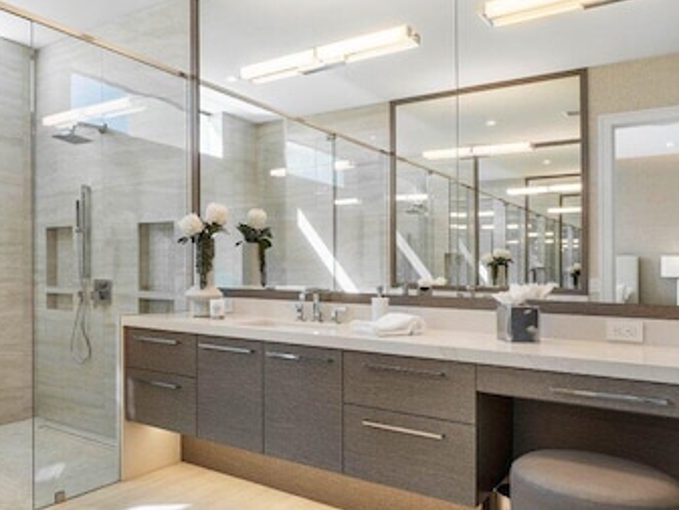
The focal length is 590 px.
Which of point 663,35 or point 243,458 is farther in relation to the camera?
point 243,458

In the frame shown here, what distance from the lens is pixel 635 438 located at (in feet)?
7.62

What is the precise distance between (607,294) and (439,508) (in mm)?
1105

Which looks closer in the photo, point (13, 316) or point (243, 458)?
point (243, 458)

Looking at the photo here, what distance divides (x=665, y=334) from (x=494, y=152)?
956 millimetres

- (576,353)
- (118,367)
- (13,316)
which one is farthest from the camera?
(13,316)

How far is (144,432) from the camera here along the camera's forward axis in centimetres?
313

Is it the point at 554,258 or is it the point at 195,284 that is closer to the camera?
the point at 554,258

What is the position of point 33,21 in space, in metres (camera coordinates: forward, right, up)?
(2.93, -1.62, 1.24)

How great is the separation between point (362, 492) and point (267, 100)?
7.00ft

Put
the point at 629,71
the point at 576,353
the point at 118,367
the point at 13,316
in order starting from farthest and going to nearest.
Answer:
the point at 13,316 > the point at 118,367 > the point at 629,71 > the point at 576,353

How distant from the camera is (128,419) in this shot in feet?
9.97

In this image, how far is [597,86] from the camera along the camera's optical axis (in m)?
2.50

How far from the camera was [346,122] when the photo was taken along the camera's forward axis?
3083mm

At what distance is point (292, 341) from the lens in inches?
97.0

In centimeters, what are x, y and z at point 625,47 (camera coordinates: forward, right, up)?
(244, 105, 78)

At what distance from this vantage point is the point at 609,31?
2469 millimetres

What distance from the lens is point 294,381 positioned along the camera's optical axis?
2.47 metres

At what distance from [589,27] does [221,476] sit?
2716 millimetres

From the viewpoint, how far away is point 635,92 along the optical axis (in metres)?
2.43

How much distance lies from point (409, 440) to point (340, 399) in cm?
31

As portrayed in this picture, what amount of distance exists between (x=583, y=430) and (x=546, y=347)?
0.42 m

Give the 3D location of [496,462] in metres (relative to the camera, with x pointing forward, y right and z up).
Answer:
(2.30, 0.56, -0.77)
